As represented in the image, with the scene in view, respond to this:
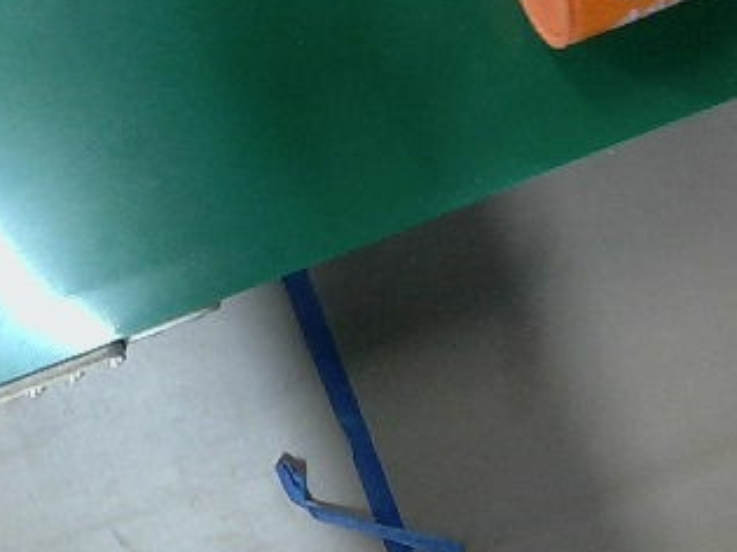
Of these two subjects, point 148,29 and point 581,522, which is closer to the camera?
point 148,29

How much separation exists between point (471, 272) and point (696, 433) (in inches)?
4.65

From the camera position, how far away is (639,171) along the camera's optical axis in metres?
0.427

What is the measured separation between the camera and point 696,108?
348 millimetres

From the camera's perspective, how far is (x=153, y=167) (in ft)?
1.087

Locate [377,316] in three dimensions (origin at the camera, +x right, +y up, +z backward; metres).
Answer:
(0.003, -0.016, -0.428)

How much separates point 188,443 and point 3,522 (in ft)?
0.266

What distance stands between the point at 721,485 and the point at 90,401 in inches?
10.30

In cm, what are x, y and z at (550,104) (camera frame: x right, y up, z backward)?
(5.7, 5.4, -34.2)

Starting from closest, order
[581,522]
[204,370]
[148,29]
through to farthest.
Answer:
[148,29] → [204,370] → [581,522]

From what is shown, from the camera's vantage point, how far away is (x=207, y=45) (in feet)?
1.064

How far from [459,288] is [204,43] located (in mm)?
155

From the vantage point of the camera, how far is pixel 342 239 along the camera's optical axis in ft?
1.128

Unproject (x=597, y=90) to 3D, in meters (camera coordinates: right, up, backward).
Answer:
(0.072, 0.059, -0.343)

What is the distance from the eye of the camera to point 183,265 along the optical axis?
1.115ft

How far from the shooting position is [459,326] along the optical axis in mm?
433

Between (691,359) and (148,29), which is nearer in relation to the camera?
(148,29)

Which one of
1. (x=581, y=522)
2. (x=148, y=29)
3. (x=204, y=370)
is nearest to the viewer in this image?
(x=148, y=29)

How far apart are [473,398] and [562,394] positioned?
0.119 ft

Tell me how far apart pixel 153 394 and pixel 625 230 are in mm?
197

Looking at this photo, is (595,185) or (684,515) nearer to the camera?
(595,185)

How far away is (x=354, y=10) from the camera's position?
0.327 meters

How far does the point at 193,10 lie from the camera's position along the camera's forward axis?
32.2cm
